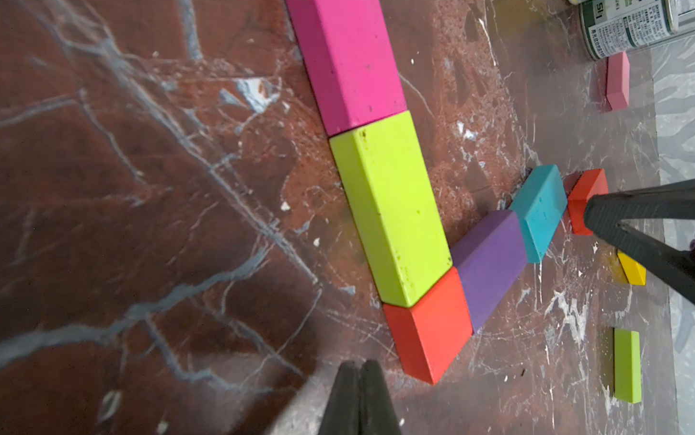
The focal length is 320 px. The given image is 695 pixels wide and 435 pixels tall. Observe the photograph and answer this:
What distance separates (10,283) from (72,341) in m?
0.015

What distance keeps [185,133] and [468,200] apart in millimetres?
132

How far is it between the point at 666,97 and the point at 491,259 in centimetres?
78.4

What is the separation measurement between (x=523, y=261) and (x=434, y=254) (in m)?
0.077

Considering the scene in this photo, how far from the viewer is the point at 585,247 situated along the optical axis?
27.4cm

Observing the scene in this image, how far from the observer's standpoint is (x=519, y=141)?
0.203 m

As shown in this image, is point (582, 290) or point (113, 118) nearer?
point (113, 118)

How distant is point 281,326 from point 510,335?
0.146 meters

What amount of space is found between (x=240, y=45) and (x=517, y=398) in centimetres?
21.6

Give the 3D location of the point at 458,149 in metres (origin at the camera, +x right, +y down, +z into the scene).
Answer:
(0.056, -0.032, 0.159)

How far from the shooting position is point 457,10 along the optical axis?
0.536ft

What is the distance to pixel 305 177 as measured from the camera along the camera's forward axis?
10.4 centimetres

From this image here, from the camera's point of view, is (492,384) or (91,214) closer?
(91,214)

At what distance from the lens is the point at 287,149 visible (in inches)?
3.97

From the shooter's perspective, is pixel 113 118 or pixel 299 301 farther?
pixel 299 301

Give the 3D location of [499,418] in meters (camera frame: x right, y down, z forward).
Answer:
(0.081, 0.099, 0.174)

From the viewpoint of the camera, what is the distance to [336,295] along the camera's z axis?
0.365 feet

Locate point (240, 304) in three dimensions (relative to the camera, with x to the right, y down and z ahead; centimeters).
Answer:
(-2.9, 2.2, 9.2)

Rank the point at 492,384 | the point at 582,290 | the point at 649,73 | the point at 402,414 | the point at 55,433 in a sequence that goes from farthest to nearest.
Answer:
the point at 649,73 → the point at 582,290 → the point at 492,384 → the point at 402,414 → the point at 55,433

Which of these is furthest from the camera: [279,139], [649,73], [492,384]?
[649,73]

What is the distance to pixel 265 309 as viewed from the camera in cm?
9.6

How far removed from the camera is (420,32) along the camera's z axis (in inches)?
5.63

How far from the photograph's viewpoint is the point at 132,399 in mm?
77
